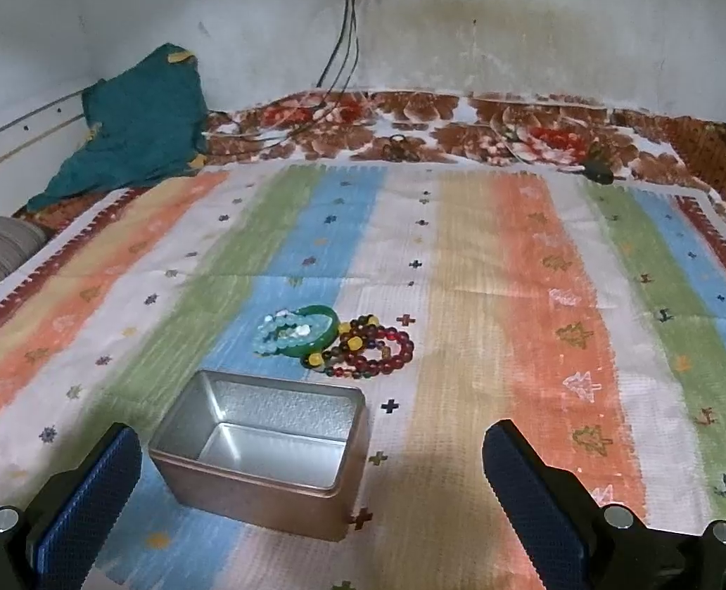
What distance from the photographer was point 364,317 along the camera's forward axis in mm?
472

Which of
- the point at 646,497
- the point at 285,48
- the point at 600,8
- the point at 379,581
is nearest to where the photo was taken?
the point at 379,581

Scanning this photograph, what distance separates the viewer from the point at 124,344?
458 mm

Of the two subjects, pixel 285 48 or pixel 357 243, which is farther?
pixel 285 48

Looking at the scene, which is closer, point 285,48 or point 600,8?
point 600,8

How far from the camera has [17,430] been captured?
34.1 centimetres

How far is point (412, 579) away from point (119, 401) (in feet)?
1.071

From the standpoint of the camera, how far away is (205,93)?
1.155m

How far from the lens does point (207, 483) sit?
26.0cm

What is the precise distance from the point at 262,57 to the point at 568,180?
0.868 m

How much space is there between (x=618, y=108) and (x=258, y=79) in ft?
3.275

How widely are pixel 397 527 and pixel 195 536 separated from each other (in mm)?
150

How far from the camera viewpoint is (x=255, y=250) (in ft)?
2.011

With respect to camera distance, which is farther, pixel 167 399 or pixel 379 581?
pixel 167 399

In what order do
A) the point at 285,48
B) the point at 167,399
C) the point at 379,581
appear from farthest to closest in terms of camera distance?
the point at 285,48, the point at 167,399, the point at 379,581

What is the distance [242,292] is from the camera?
20.90 inches

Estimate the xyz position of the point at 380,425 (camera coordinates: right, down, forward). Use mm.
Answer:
(17, 112, 361)

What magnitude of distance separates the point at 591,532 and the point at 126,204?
95.7 centimetres

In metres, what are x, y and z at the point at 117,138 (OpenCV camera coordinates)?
(-0.624, -0.415, 0.938)

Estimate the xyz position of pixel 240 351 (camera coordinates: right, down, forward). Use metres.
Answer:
(-0.131, 0.061, 0.448)

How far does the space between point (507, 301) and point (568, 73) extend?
0.818 meters

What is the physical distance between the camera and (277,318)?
1.581ft

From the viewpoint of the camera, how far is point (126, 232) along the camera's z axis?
0.711 m
